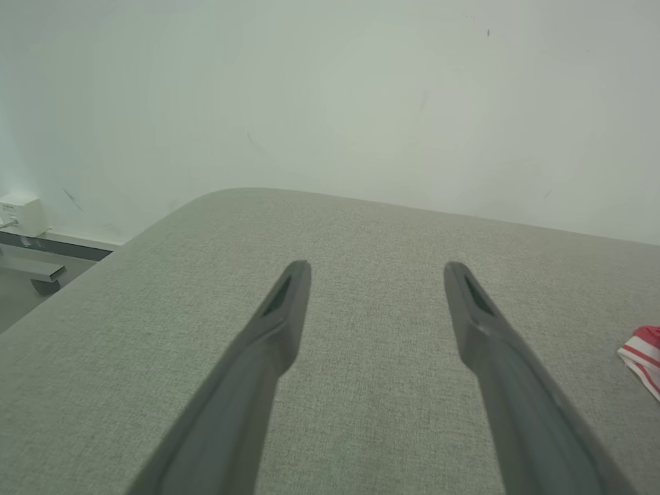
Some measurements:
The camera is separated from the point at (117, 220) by 827 millimetres.
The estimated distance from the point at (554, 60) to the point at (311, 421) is 615 millimetres.
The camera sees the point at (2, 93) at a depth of 731 millimetres.
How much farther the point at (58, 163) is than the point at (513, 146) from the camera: 227 millimetres.
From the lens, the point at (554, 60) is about 486 millimetres away.
